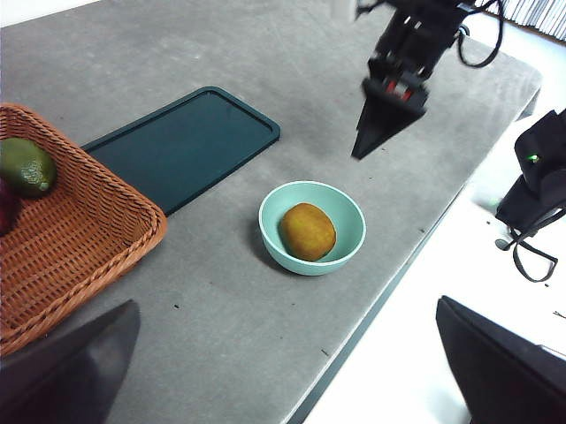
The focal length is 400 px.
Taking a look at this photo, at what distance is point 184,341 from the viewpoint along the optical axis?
1.285ft

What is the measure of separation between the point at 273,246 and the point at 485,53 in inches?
29.96

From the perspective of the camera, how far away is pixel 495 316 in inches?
18.01

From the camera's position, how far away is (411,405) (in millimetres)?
386

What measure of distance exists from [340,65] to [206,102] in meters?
0.287

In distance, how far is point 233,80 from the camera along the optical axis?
2.275 feet

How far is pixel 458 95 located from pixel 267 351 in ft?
2.006

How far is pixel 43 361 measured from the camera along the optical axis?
8.6cm

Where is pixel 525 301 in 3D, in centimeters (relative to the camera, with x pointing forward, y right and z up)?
(47.5, 27.8, -10.5)

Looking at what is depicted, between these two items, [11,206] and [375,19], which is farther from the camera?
[375,19]

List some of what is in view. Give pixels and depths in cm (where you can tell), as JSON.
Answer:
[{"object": "bowl", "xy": [275, 234]}, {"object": "green fruit", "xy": [27, 167], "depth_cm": 43.1}, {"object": "plate", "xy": [180, 147], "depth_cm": 56.5}, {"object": "yellowish fruit", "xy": [307, 230], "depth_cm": 44.7}]

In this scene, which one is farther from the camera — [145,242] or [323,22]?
[323,22]

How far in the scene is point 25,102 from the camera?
587 mm

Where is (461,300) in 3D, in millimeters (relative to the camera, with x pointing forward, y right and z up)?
(467, 198, -103)

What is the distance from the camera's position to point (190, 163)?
546 millimetres

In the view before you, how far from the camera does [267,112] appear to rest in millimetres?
649

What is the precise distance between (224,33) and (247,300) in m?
0.586
